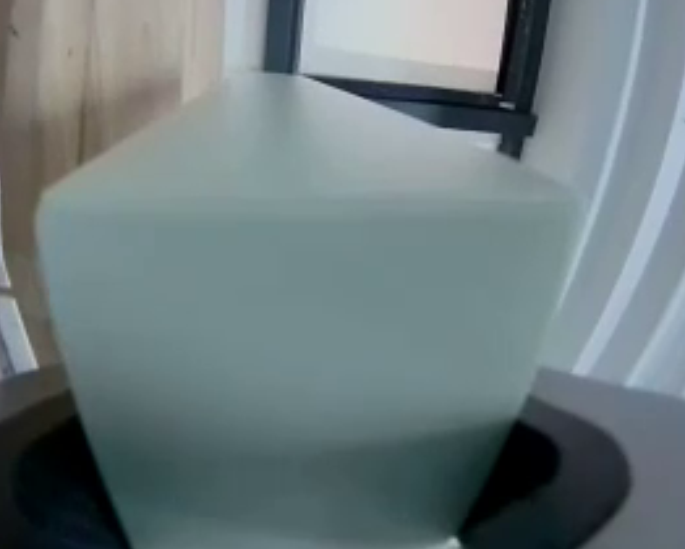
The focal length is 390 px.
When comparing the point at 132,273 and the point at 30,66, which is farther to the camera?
the point at 30,66

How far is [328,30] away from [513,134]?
2.278ft

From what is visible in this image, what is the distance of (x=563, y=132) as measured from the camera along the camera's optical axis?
1103 mm

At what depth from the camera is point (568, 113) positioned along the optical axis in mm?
1070

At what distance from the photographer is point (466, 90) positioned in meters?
1.147

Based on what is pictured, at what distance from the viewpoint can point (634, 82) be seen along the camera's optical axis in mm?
959

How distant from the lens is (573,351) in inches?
53.44

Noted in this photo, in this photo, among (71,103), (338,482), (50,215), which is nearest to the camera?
(50,215)

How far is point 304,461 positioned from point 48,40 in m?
0.142

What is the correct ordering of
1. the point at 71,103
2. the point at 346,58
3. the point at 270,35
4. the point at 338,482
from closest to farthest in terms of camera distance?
the point at 338,482 < the point at 71,103 < the point at 270,35 < the point at 346,58

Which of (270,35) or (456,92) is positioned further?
(456,92)

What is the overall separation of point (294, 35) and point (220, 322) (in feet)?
3.549

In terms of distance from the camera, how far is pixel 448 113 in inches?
43.92

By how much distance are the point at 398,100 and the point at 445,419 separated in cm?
112.7

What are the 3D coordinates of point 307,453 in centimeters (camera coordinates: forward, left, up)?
(7.4, 0.6, -3.3)

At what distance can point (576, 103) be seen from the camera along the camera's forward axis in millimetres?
1038

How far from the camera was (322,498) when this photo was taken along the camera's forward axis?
83 millimetres

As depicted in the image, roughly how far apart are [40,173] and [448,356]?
13.2 centimetres

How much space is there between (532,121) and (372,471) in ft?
4.503

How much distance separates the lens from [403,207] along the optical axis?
52 mm

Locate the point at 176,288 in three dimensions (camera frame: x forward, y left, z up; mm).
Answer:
(52, 23, -3)

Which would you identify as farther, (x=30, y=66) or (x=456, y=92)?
(x=456, y=92)

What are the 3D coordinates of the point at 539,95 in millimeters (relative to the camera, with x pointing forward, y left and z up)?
(1157, -665, 545)
